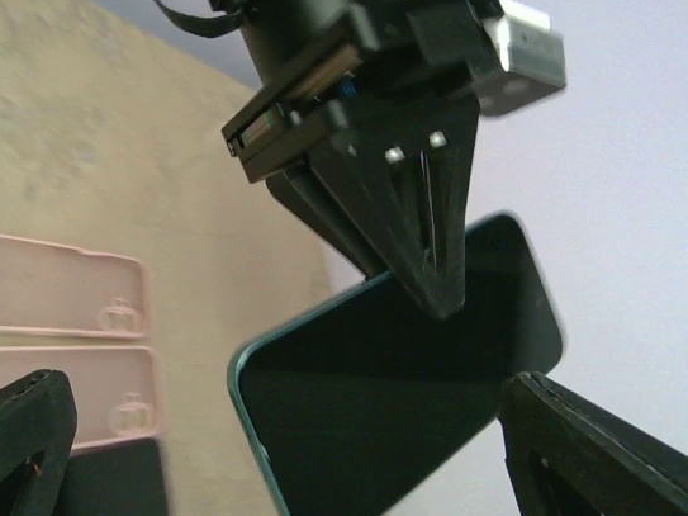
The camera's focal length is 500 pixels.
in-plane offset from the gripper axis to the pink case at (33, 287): left 8.0 in / down 5.6 in
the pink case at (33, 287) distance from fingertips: 14.1 in
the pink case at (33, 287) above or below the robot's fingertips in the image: above
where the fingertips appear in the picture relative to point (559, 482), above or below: above
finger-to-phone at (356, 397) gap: 3.1 in
